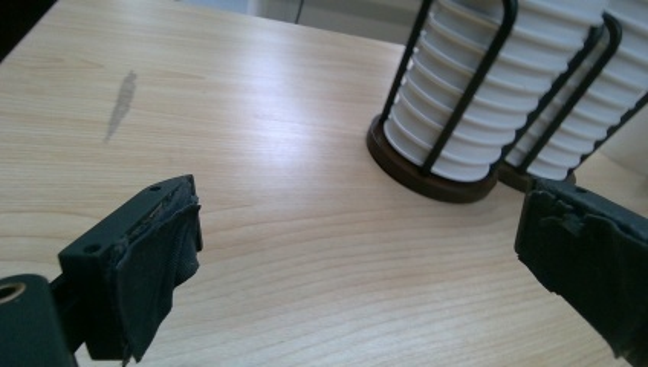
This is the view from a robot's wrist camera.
The z-distance from the camera to the point at (315, 303) is 0.150 meters.
Measured from the camera, the closer of the point at (214, 92) and the point at (453, 34) is the point at (453, 34).
Relative to the camera, the point at (230, 38) sits at a depth of 0.359 meters.
Taking depth into account, the point at (132, 75) and the point at (506, 224) are 0.300 meters apart.
The camera sees the point at (506, 224) at a depth of 0.235 meters.
